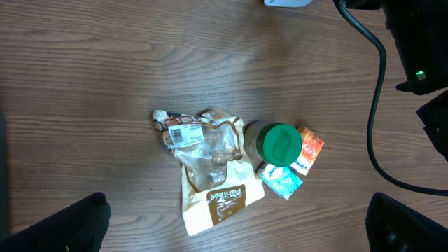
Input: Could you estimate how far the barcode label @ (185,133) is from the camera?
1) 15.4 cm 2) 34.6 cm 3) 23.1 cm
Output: 2)
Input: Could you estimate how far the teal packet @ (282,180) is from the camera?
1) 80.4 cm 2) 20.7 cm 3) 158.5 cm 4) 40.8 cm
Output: 4)
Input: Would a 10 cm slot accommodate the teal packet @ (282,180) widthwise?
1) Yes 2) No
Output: 1)
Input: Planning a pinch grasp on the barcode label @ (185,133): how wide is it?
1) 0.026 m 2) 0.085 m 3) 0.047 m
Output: 3)
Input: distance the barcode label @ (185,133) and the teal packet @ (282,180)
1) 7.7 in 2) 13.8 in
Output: 1)
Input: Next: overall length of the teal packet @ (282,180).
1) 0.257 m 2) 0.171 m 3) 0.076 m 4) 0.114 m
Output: 3)
